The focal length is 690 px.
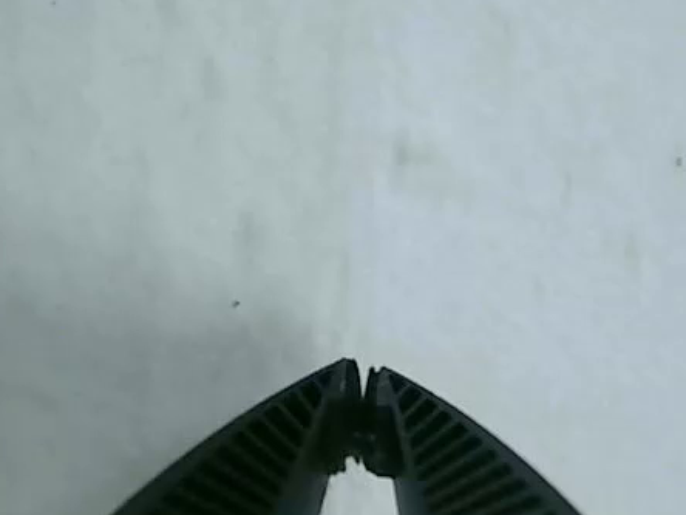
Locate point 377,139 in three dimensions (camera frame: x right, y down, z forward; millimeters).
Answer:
(8, -27, 160)

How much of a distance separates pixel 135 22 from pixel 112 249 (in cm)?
4.5

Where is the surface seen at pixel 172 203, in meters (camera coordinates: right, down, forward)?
(-0.034, -0.011, 0.143)

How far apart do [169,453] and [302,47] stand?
0.294 ft

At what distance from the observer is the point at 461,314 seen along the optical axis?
16.6 cm

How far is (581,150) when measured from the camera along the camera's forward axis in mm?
182

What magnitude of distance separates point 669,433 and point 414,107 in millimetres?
113

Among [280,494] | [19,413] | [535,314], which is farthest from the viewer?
[535,314]

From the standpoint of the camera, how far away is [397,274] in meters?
0.16

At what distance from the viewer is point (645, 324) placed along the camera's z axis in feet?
0.61

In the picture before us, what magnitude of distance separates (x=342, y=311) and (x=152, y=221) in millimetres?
44

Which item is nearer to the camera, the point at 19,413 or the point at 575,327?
the point at 19,413

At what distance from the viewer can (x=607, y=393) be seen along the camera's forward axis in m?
0.18

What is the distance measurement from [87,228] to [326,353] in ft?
0.18

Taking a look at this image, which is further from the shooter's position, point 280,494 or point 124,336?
point 124,336

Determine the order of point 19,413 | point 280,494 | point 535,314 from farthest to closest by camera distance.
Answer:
point 535,314 → point 19,413 → point 280,494

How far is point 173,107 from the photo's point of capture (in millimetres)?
144

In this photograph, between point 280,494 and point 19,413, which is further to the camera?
point 19,413

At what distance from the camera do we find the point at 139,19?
14.3 centimetres

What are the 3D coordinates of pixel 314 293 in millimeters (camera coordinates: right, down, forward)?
(-6, 8, 153)

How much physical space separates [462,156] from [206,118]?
2.42 inches

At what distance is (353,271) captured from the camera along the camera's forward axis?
0.16 m

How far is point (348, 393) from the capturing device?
0.12 metres
